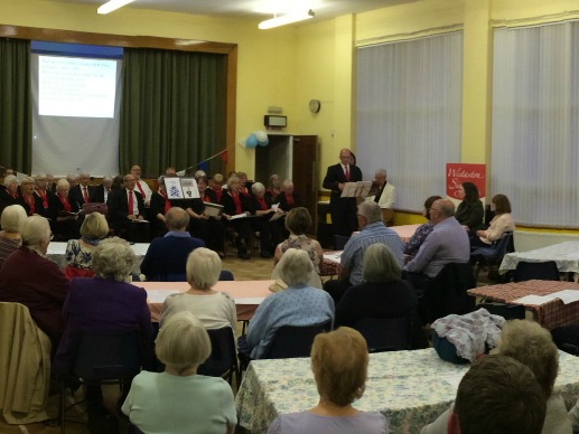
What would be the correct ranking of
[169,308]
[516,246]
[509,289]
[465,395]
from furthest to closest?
1. [516,246]
2. [509,289]
3. [169,308]
4. [465,395]

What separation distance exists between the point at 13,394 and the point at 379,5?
904 centimetres

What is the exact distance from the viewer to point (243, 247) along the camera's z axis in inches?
466

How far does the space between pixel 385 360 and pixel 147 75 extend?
1038cm

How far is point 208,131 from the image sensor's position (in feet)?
45.5

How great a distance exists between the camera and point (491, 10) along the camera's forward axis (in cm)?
1118

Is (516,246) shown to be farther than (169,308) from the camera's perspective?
Yes

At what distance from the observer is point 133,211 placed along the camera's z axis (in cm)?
1143

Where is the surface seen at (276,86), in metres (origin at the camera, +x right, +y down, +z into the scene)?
(-0.23, -2.27, 14.34)

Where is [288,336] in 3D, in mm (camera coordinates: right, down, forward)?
(-6, 612, 4238)

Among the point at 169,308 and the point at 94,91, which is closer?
the point at 169,308

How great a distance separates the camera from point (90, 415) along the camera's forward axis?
465 cm

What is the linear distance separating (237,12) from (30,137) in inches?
149

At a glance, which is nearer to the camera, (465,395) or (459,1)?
(465,395)

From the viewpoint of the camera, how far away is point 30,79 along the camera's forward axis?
12321 mm

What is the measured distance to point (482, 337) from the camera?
358 cm

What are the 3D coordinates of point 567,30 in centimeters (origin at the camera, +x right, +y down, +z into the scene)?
(345, -232, 1042)

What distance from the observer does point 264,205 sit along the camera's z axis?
12269 mm

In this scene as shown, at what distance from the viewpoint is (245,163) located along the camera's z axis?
14.2 metres

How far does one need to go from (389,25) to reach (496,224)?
468 centimetres

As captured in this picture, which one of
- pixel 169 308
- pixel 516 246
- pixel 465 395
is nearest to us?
pixel 465 395

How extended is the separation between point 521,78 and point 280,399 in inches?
348

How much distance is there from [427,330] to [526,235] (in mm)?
4458
